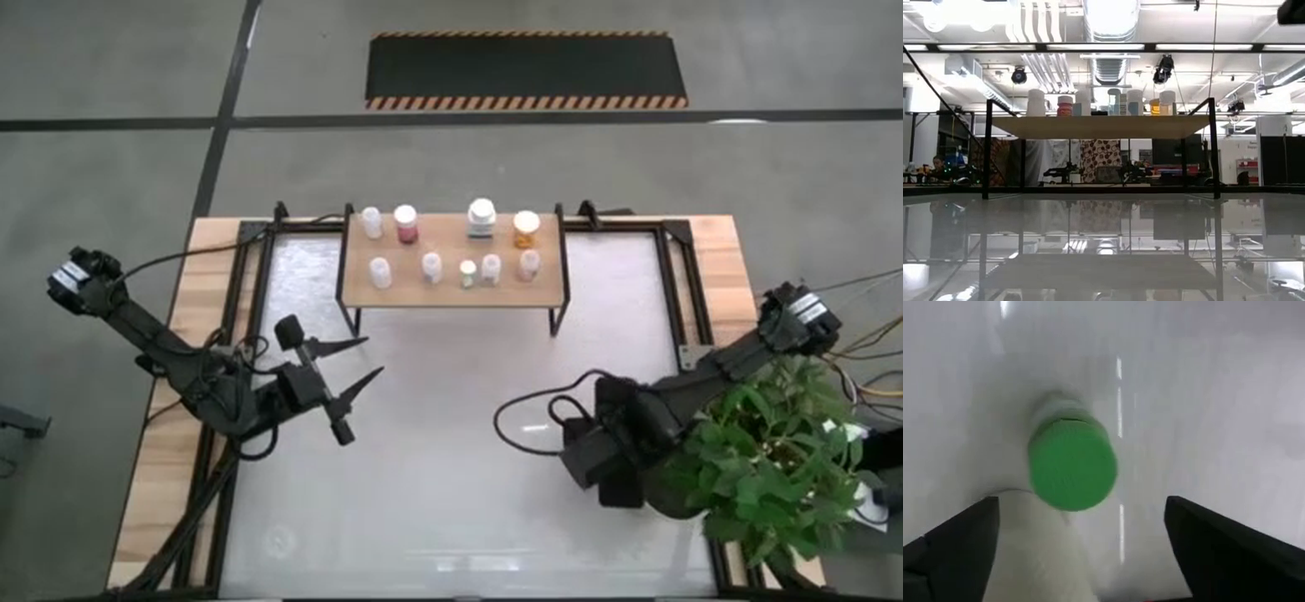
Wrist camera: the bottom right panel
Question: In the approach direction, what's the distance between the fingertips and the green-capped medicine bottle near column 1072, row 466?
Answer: 4cm

